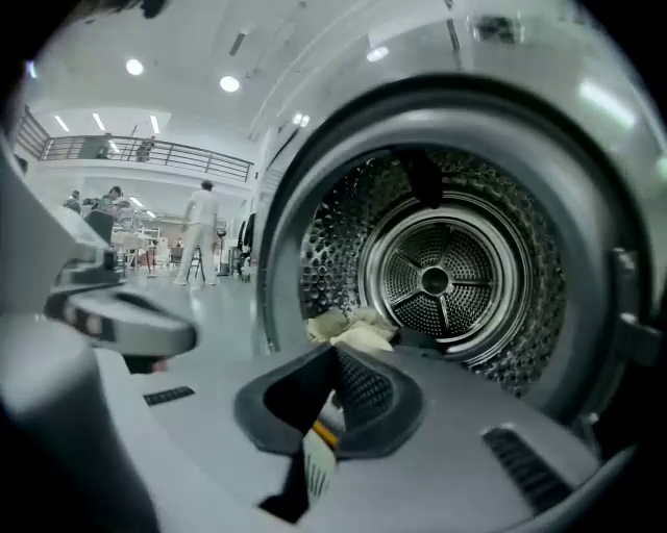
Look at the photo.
Depth check: is the spot at pixel (448, 144) in front of the spot at pixel (225, 194) from the camera's point of view? Format: JSON
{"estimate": true}
How much is the distance from the spot at pixel (423, 206) to the spot at pixel (448, 144)? Answer in metres. Format: JSON
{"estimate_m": 0.478}
The spot at pixel (438, 288) is how far from the camera? Answer in metres. Format: JSON
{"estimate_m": 0.470}
Between the spot at pixel (353, 209) and the spot at pixel (218, 150), what's closest to the camera? Format: JSON
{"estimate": "spot at pixel (353, 209)"}
Estimate the real-world distance between the spot at pixel (353, 209) and the spot at pixel (225, 194). Answer in metres. Format: JSON
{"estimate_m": 5.108}
camera to the spot at pixel (323, 302) distance pls
Answer in metres. Format: JSON
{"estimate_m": 0.505}
Tell me if the spot at pixel (423, 206) is beyond 1 metre from the camera. Format: JSON
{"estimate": false}
